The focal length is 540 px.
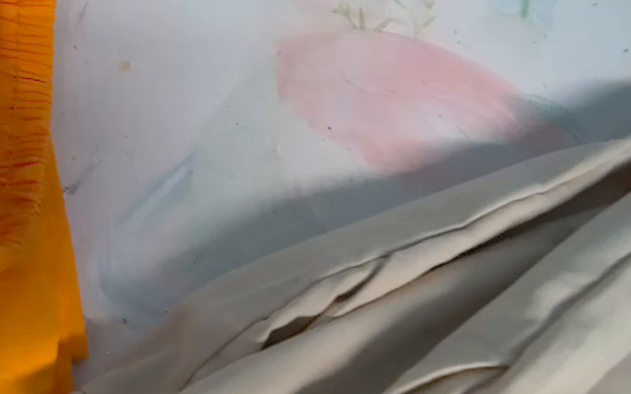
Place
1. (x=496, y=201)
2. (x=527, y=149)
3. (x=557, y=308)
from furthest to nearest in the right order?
(x=527, y=149), (x=496, y=201), (x=557, y=308)

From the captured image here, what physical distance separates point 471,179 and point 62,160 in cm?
20.2

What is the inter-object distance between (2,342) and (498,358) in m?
0.178

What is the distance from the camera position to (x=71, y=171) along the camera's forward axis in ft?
0.716

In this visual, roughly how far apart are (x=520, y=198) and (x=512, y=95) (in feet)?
0.267

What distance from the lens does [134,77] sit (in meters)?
0.242

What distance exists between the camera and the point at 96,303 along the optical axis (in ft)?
0.680

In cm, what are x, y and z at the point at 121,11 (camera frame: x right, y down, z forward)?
(-9.0, -7.7, 24.8)

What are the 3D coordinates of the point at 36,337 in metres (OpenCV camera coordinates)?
(-0.098, 0.046, 0.172)

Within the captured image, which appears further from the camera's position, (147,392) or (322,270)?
(322,270)

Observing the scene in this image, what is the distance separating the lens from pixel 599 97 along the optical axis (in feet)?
1.160

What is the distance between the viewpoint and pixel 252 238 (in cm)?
24.3

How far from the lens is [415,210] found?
0.259 m

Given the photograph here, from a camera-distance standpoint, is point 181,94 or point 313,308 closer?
point 313,308

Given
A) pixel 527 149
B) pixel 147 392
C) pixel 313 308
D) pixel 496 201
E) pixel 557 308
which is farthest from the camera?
pixel 527 149

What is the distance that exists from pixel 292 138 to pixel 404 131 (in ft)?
0.202

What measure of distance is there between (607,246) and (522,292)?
0.047 meters

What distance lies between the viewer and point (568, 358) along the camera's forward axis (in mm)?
220

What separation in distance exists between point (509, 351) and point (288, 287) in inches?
3.35

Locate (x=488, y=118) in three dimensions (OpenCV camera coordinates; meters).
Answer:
(0.088, -0.035, 0.317)

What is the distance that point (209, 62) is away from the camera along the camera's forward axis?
0.259 metres

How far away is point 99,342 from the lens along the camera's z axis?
0.666 feet

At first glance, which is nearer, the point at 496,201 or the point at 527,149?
the point at 496,201
